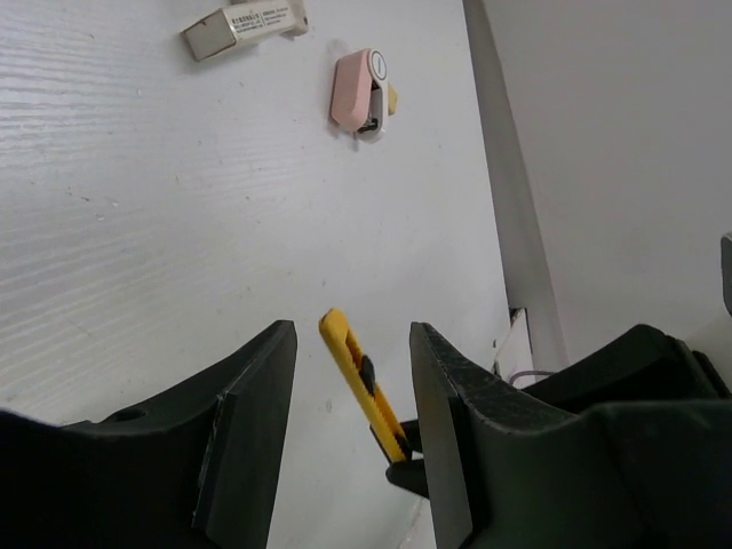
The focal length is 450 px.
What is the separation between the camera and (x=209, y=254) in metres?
0.226

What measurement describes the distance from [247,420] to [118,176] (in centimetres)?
14.5

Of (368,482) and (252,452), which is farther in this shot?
(368,482)

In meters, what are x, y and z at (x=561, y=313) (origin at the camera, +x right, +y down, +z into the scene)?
(0.334, 0.057, 0.776)

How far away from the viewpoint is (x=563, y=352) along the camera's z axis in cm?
79.9

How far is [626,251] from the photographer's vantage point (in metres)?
0.700

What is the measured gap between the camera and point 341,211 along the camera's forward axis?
1.077 feet

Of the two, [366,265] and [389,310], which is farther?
[389,310]

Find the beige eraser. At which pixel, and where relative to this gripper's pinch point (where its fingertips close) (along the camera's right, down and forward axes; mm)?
(244, 26), offset (-54, -139, 64)

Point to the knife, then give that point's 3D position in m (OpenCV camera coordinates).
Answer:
(360, 383), at (-0.003, 0.038, 0.165)

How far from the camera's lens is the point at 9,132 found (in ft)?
0.512

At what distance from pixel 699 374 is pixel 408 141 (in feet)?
1.077

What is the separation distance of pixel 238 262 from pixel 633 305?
2.290 ft

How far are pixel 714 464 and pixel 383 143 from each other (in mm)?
379

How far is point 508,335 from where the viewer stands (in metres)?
0.699

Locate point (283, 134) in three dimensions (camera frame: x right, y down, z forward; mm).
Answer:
(-54, -91, 278)

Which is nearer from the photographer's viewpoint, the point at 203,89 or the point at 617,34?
the point at 203,89

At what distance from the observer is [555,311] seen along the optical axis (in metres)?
0.778

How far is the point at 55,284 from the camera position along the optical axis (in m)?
0.165
